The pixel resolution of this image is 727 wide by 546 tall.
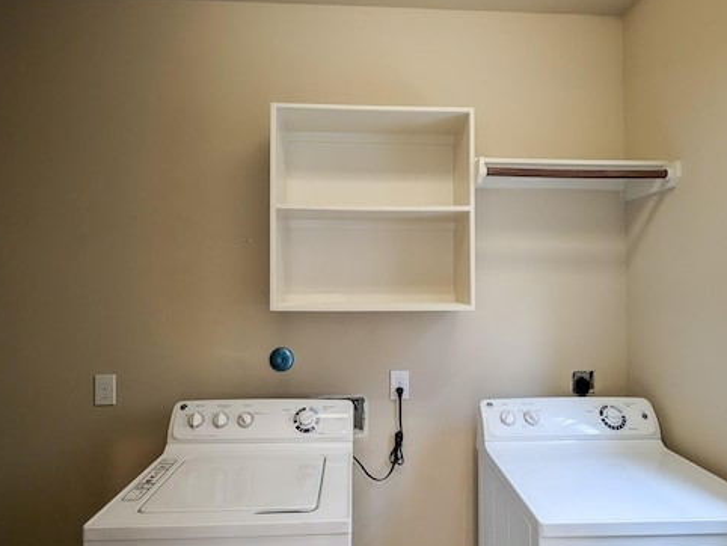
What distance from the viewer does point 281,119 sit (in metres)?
1.70

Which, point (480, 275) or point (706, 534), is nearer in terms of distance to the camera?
point (706, 534)

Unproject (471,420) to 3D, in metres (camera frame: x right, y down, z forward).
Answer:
(0.43, 0.58, 1.87)

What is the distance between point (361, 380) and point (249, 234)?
72cm

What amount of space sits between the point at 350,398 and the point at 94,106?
1494mm

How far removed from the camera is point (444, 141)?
1.87m

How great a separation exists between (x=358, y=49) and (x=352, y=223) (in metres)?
0.70

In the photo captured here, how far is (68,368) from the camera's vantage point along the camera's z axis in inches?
72.2

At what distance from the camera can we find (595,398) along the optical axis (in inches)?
68.5

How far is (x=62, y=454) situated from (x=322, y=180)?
1.43 meters

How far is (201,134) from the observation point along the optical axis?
1.87 metres

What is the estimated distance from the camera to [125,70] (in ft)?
6.10

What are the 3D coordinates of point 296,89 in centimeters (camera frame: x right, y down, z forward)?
(-26, -72, 188)

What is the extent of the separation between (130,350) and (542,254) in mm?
1657

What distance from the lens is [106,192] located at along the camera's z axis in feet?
6.07

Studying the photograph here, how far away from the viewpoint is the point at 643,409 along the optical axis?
169cm

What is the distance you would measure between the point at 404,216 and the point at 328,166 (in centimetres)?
37

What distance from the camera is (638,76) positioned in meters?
1.81

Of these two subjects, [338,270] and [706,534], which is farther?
[338,270]

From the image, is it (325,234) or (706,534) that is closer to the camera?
(706,534)

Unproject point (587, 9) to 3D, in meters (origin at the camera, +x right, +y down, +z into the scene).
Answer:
(0.90, -1.06, 1.88)
